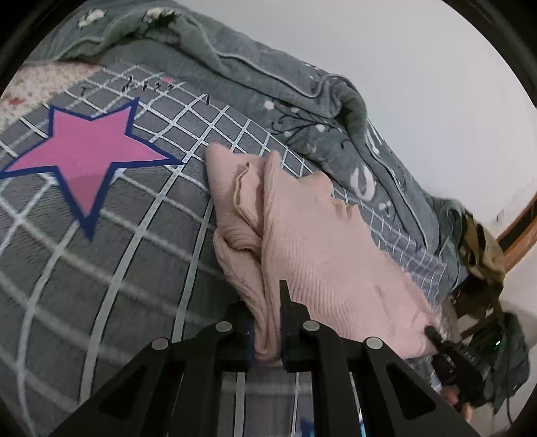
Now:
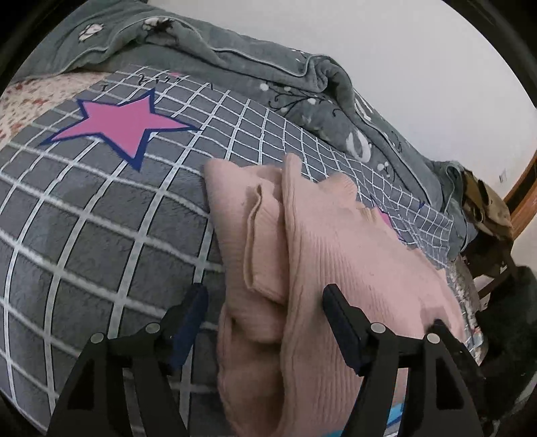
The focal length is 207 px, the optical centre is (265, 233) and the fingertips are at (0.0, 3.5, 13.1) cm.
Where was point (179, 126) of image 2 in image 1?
[156, 157]
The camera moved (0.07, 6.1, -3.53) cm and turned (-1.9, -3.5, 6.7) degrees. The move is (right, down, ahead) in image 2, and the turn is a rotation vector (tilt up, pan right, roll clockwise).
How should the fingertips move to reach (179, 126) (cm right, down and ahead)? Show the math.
Same point in image 1: (156, 157)
Lens distortion: too large to triangulate
Depth ~ 20.3 cm
Right of the camera ~ -10.0 cm
Down from the camera ~ -12.6 cm
Offset = (right, down, depth) - fingertips = (-10.0, -12.6, 20.3) - (0.0, 3.5, 13.1) = (-10.0, -16.1, 7.2) cm
Between the fingers? no
